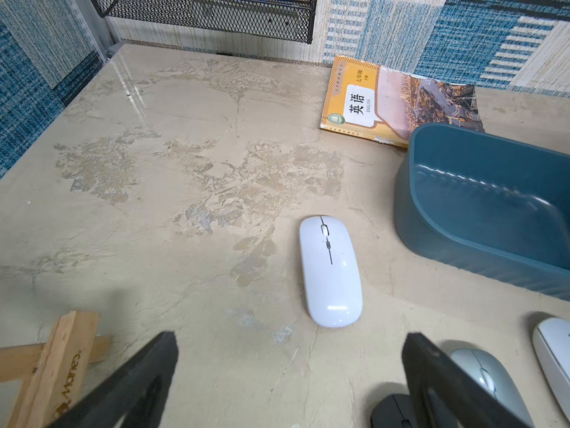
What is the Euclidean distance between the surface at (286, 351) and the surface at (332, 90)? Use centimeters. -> It's about 37.1 cm.
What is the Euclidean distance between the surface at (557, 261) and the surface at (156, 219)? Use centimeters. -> It's about 47.2 cm.
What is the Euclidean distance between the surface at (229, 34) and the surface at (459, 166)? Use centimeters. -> It's about 45.3 cm.
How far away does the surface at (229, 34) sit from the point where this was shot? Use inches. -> Close to 17.9 in.
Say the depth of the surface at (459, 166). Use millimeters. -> Approximately 313 mm.
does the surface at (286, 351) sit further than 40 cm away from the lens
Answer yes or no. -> No
